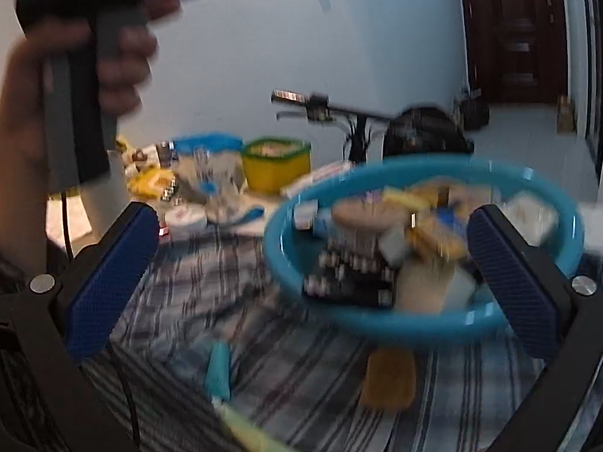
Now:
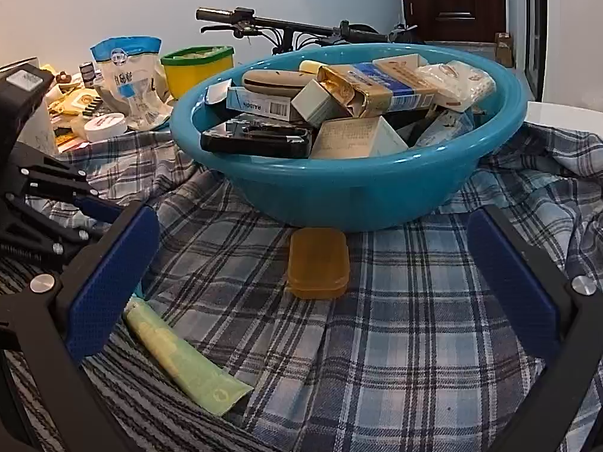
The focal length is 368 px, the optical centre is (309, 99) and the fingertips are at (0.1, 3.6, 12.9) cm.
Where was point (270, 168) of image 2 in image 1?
[362, 320]
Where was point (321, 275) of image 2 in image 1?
[392, 391]
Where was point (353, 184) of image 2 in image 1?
[430, 336]
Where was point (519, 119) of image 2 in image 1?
[577, 254]
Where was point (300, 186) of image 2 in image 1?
[384, 332]
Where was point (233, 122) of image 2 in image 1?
[326, 264]
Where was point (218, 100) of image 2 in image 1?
[306, 226]
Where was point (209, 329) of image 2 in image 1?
[293, 430]
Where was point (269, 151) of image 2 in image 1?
[361, 306]
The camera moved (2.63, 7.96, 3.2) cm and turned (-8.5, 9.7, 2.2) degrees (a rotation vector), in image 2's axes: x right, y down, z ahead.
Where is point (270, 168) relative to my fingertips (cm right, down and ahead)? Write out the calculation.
Match in image 1: (362, 320)
Lens distortion: too large to triangulate
Depth ≈ 21.8 cm
Right of the camera = (x − centre x) × depth / focal length = (270 − 309) × 21.8 / 368 = -2.3 cm
Down from the camera = (y − centre y) × depth / focal length = (168 − 99) × 21.8 / 368 = 4.1 cm
Offset = (right, down, depth) − fingertips = (-2.3, 4.1, 21.8) − (0.1, 3.6, 12.9) = (-2.4, 0.5, 8.9) cm
Between the fingers? no
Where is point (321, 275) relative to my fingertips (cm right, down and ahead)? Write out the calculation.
Match in image 1: (392, 391)
Lens distortion: too large to triangulate
Depth ≈ 22.9 cm
Right of the camera ≈ 0.8 cm
Down from the camera ≈ 11.9 cm
Offset = (right, down, depth) − fingertips = (0.8, 11.9, 22.9) − (0.1, 3.6, 12.9) = (0.7, 8.3, 10.0) cm
Between the fingers? no
